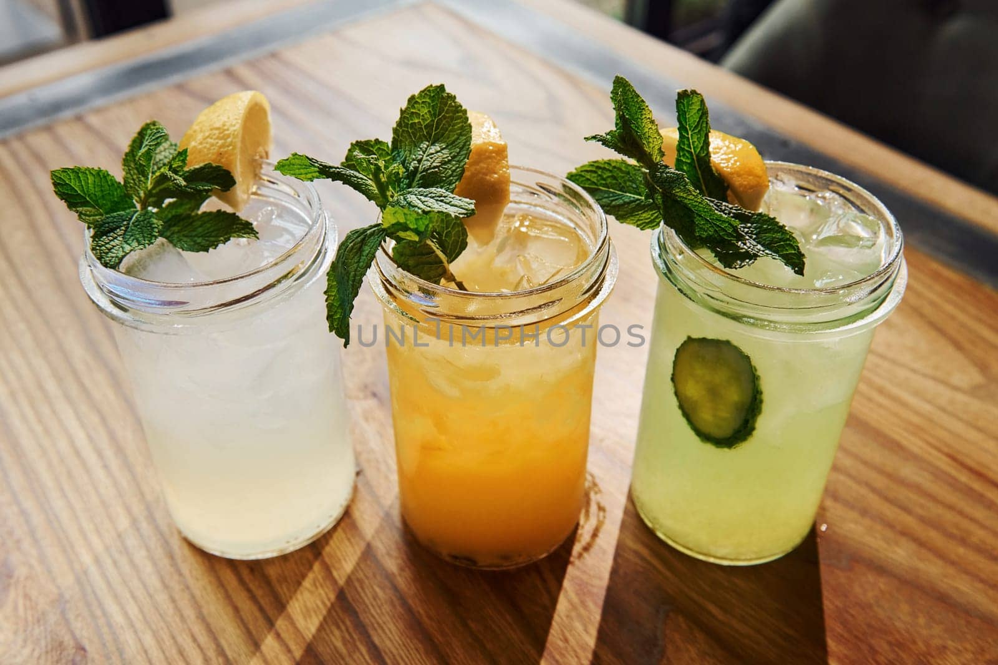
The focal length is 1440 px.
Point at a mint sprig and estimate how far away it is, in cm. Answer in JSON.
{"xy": [400, 197], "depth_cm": 45.2}
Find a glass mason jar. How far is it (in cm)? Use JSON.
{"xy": [789, 383], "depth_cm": 48.4}
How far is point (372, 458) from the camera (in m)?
0.57
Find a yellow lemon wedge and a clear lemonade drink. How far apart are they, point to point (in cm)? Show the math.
Yellow lemon wedge: pixel (485, 178), depth ≈ 46.6 cm
Clear lemonade drink: pixel (224, 327), depth ≈ 47.5 cm
Difference in the image plane ≈ 9.9 cm
Depth difference = 47.5 − 46.6 = 0.9 cm
Distance = √(difference in the image plane² + depth difference²) = √(9.9² + 0.9²) = 9.9 cm
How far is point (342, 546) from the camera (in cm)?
53.5
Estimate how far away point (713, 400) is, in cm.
48.7
